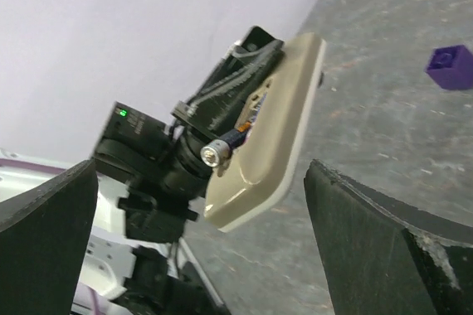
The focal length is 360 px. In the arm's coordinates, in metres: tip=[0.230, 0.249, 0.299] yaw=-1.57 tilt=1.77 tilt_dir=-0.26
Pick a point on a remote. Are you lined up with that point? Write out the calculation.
Remote: pixel (274, 133)
Going straight down, the gripper lands at: (223, 180)
Error right in the picture ≈ 0.028 m
Error up in the picture ≈ 0.009 m
Picture right, in the arm's axes = (cos(yaw), sin(yaw)) = (cos(-1.57), sin(-1.57)) = (0.001, -1.000)
Picture up, in the arm's axes = (-sin(yaw), cos(yaw)) = (1.000, 0.001)
Move = error right * picture right + error up * picture up = 0.028 * (0.001, -1.000) + 0.009 * (1.000, 0.001) = (0.009, -0.028) m
New position = tip + move = (0.230, 0.249) + (0.009, -0.028) = (0.239, 0.221) m
Length of the move = sqrt(0.009^2 + (-0.028)^2) = 0.029 m
Lined up (within 0.02 m)? 0.029 >= 0.02, so no
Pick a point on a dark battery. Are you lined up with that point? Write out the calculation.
Dark battery: pixel (226, 146)
Going straight down, the gripper lands at: (223, 180)
Error right in the picture ≈ 0.005 m
Error up in the picture ≈ 0.019 m
Picture right, in the arm's axes = (cos(yaw), sin(yaw)) = (cos(-1.57), sin(-1.57)) = (0.001, -1.000)
Picture up, in the arm's axes = (-sin(yaw), cos(yaw)) = (1.000, 0.001)
Move = error right * picture right + error up * picture up = 0.005 * (0.001, -1.000) + 0.019 * (1.000, 0.001) = (0.019, -0.005) m
New position = tip + move = (0.230, 0.249) + (0.019, -0.005) = (0.249, 0.244) m
Length of the move = sqrt(0.019^2 + (-0.005)^2) = 0.01965 m
Lined up (within 0.02 m)? 0.01965 < 0.02, so yes
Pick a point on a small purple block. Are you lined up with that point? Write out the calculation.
Small purple block: pixel (452, 65)
Going straight down, the gripper lands at: (223, 180)
Error right in the picture ≈ 0.125 m
Error up in the picture ≈ 0.243 m
Picture right, in the arm's axes = (cos(yaw), sin(yaw)) = (cos(-1.57), sin(-1.57)) = (0.001, -1.000)
Picture up, in the arm's axes = (-sin(yaw), cos(yaw)) = (1.000, 0.001)
Move = error right * picture right + error up * picture up = 0.125 * (0.001, -1.000) + 0.243 * (1.000, 0.001) = (0.243, -0.125) m
New position = tip + move = (0.230, 0.249) + (0.243, -0.125) = (0.473, 0.124) m
Length of the move = sqrt(0.243^2 + (-0.125)^2) = 0.273 m
Lined up (within 0.02 m)? 0.273 >= 0.02, so no
